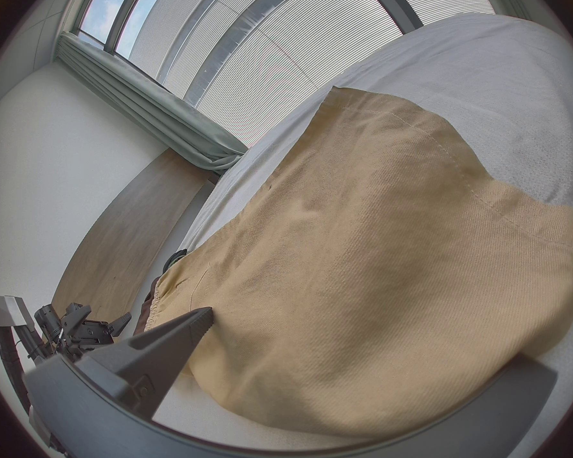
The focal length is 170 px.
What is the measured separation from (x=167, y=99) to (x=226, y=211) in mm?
1069

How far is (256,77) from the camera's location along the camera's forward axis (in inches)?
29.99

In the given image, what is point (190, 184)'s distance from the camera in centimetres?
104.8

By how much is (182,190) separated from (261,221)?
3.654ft

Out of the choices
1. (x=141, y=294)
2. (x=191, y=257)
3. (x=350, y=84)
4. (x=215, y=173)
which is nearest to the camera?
(x=191, y=257)

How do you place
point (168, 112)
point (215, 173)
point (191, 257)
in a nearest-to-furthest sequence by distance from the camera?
point (191, 257) → point (168, 112) → point (215, 173)

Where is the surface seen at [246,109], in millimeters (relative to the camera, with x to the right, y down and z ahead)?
(-262, -774, 920)

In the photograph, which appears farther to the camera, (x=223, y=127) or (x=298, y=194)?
(x=223, y=127)

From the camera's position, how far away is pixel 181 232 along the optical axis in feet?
2.978

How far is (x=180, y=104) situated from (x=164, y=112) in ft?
0.413

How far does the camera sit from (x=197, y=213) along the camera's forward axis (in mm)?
1025

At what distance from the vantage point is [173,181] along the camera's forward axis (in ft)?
3.153

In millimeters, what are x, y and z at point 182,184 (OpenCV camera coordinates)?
(-711, -303, 1002)

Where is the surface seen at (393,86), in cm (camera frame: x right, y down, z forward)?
(15.4, -20.4, 16.4)

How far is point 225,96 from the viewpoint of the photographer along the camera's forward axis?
0.851 m

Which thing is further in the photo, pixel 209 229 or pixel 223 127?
pixel 223 127

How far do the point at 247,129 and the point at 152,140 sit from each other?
2.426 ft

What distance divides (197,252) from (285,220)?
0.736 feet

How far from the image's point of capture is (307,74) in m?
0.732

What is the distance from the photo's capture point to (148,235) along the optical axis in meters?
0.753

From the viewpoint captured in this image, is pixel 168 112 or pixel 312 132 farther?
pixel 168 112

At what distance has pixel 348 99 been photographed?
0.120 m

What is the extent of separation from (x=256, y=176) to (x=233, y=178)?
0.339 metres
